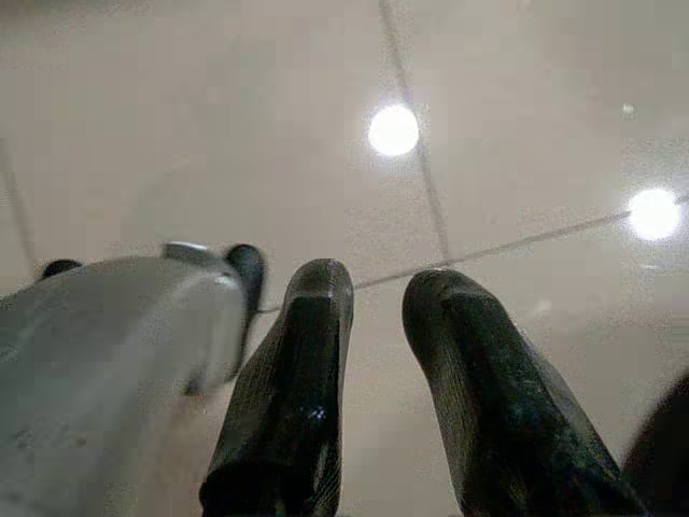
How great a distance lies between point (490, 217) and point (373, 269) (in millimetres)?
188

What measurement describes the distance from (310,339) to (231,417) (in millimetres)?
17

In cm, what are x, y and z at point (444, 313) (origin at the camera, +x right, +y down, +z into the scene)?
(1.7, 1.1, 7.6)

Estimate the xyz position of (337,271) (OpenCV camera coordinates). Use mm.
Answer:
(-2, 5, 108)

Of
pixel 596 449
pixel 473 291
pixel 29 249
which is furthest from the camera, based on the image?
pixel 29 249

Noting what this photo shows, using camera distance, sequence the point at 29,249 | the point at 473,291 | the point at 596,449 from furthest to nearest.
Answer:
the point at 29,249 → the point at 473,291 → the point at 596,449

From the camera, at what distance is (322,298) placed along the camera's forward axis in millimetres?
83

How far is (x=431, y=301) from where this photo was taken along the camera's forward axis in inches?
3.23

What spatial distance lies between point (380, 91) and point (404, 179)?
0.434 ft

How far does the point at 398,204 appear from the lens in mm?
625

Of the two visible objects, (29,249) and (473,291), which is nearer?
(473,291)

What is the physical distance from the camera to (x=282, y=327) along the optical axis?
7.7 cm

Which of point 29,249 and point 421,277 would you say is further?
point 29,249

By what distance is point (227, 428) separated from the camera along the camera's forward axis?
6.4cm

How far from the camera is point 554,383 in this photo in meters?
0.063

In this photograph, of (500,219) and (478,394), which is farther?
(500,219)

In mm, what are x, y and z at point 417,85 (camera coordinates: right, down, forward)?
(104, -244, 633)

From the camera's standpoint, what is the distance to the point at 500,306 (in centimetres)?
7.8

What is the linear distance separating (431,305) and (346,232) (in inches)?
21.20

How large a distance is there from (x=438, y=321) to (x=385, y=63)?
62.5 centimetres

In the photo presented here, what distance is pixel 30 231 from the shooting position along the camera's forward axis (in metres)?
0.579

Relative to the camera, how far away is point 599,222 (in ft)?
2.141
